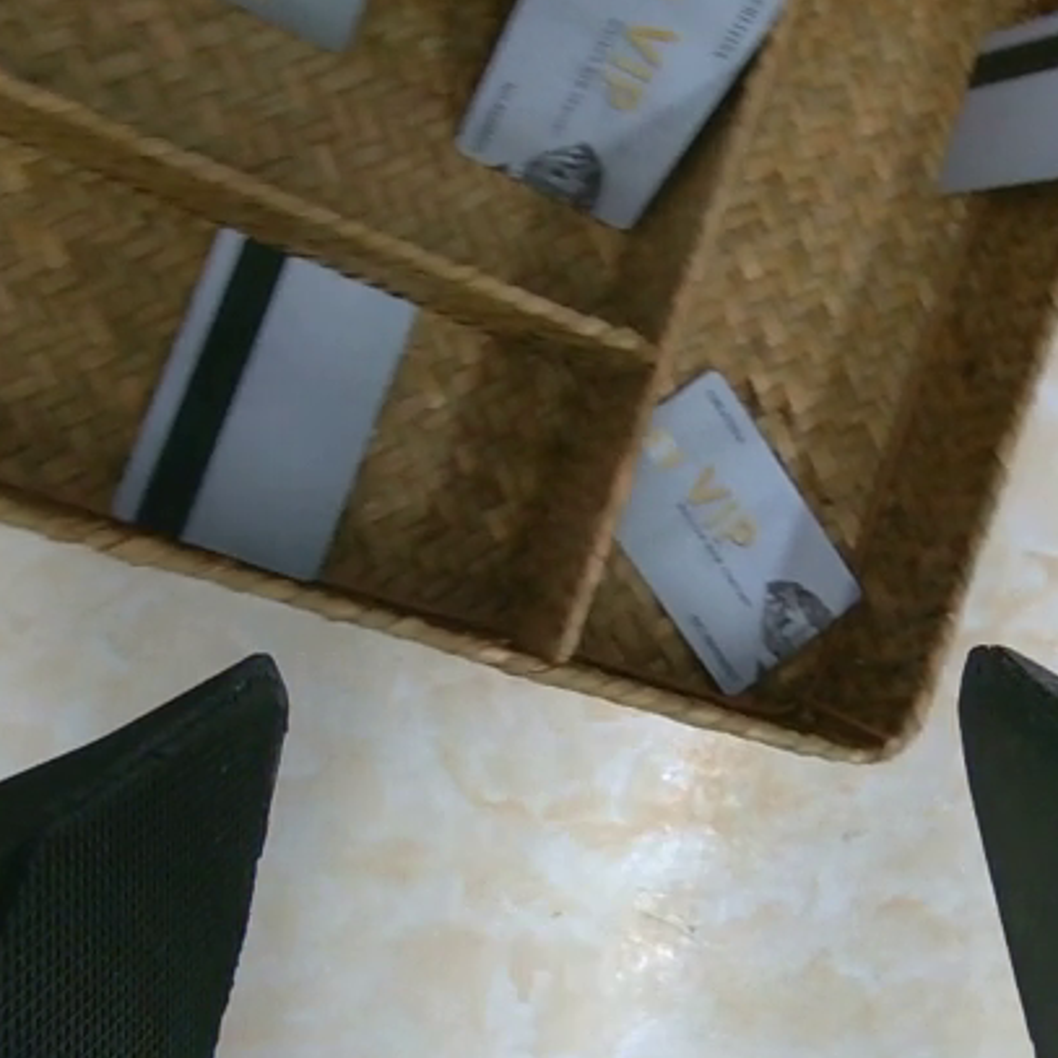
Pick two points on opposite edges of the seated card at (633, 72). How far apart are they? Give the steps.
Physical size: about 5.4 cm
Edge pixels: (515, 8), (707, 113)
Apparent size = sqrt((707 - 515)^2 + (113 - 8)^2) = 219 px
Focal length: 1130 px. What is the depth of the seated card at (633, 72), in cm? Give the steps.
Depth = focal length * physical size / apparent size = 1130 * 5.4 / 219 = 27.9 cm
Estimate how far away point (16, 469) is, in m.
0.284
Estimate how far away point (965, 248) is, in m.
0.355
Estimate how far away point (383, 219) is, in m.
0.307
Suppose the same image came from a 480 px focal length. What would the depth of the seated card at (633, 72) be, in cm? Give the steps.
Depth = focal length * physical size / apparent size = 480 * 5.4 / 219 = 11.8 cm
